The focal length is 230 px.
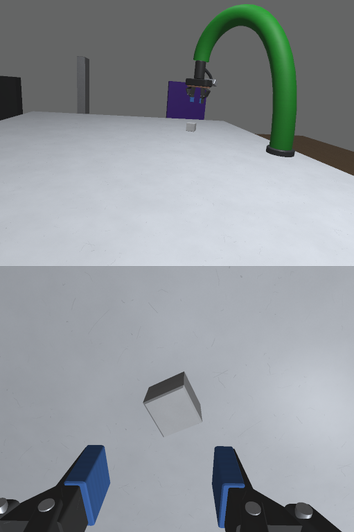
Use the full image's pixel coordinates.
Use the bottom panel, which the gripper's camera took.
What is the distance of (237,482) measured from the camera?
82 mm

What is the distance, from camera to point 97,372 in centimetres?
22.6

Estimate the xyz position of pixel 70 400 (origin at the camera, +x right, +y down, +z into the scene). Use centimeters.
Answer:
(-11.0, 0.2, 24.1)

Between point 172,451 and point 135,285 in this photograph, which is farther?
point 172,451

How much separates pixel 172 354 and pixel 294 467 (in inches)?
7.43

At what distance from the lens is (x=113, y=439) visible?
0.259 meters

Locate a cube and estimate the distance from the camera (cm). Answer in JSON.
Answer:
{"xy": [173, 404], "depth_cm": 19.5}

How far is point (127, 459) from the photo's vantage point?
10.61 inches

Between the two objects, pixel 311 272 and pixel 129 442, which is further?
pixel 129 442

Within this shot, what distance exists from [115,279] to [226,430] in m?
0.177

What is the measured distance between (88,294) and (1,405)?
0.504 feet

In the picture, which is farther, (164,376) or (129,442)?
(129,442)

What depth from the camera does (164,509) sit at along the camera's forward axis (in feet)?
0.989

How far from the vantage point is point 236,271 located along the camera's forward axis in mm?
186

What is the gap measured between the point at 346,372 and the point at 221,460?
0.194m

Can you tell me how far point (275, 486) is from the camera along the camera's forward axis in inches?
10.95

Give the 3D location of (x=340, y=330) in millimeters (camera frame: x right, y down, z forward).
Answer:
(142, -59, 202)

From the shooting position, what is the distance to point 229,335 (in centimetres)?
20.7
